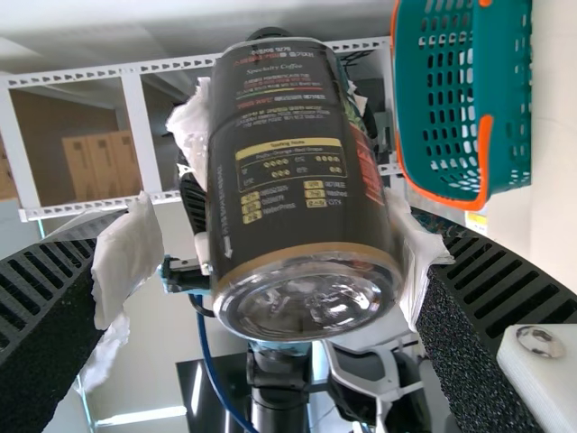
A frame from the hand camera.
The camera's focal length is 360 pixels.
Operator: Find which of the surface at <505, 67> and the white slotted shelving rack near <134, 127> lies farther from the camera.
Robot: The white slotted shelving rack near <134, 127>
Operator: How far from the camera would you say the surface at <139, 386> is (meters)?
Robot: Around 2.799 meters
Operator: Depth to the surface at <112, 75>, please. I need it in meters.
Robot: Around 0.996 meters
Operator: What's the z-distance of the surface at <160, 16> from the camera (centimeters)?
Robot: Around 91.0 centimeters
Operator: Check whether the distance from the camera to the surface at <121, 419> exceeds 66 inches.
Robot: Yes
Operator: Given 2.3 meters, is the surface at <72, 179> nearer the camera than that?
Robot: Yes
